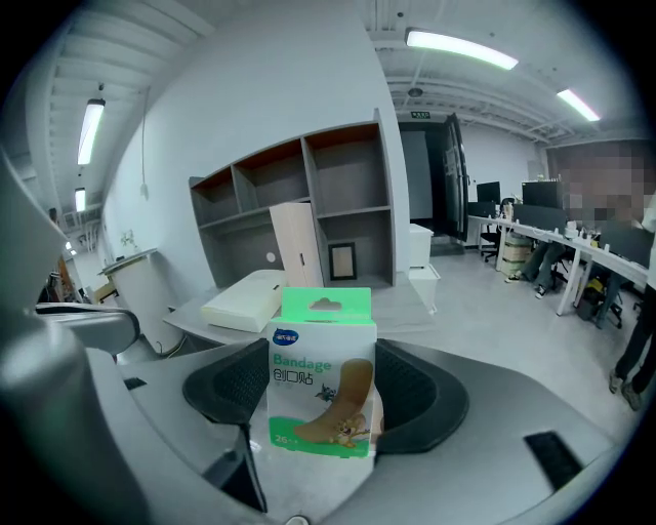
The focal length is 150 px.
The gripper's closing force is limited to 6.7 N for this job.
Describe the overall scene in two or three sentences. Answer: A gripper holds a small green and white package in front of a desk with a grey shelf unit against a white wall. To the right, an open office area has a row of desks with monitors and a few people, near an open dark door. Long ceiling lights brighten the room.
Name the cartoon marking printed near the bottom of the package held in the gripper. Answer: A small cartoon animal
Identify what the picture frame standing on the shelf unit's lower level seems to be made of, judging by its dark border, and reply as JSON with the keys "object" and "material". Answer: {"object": "picture frame", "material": "wood or plastic"}
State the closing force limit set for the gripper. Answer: The gripper's closing force is limited to 6.7 N.
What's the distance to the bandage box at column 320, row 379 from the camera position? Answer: 8.0 centimetres.
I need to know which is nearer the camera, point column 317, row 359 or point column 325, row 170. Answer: Point column 317, row 359.
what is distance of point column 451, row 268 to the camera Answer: 203.4 centimetres.
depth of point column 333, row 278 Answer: 65.7 centimetres.
